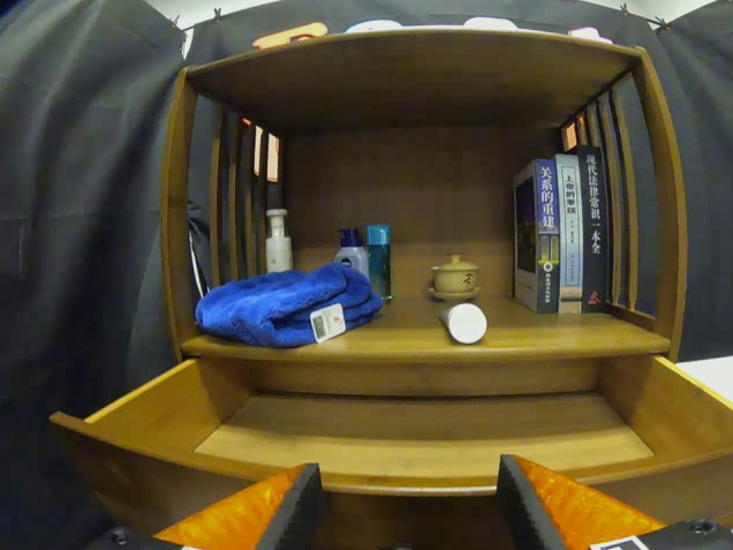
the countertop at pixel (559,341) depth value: 32.8 centimeters.
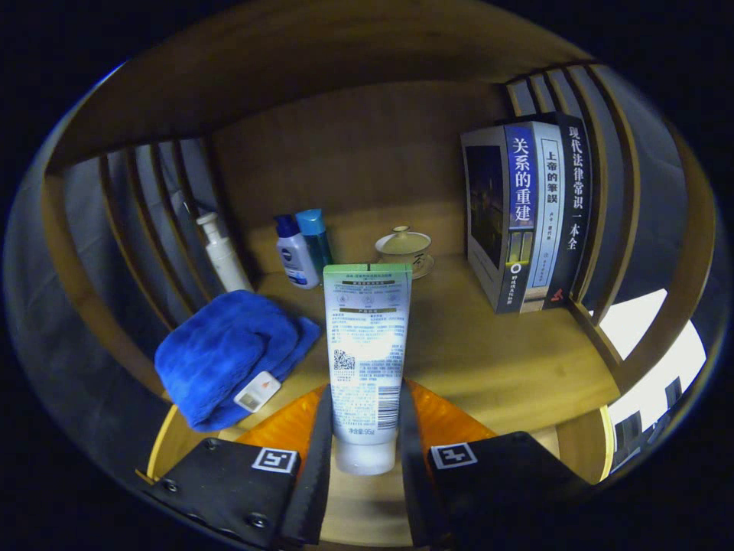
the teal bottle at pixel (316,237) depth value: 35.1 centimeters.
